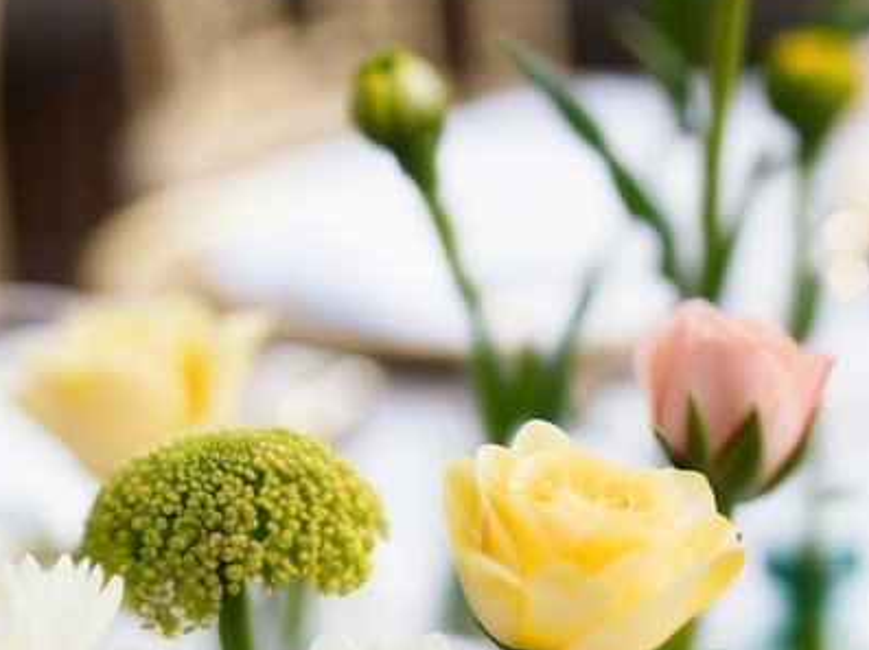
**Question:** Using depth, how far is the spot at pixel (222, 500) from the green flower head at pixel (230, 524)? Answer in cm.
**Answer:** About 0.5 cm apart.

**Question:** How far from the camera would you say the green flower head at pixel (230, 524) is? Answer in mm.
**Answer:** About 960 mm from the camera.

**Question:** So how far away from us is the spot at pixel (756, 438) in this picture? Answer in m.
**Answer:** Depth: 1.034 m.

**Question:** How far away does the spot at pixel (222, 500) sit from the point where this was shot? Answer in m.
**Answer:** About 0.960 m from the camera.

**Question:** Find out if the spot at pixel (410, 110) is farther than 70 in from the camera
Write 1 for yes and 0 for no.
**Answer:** 0

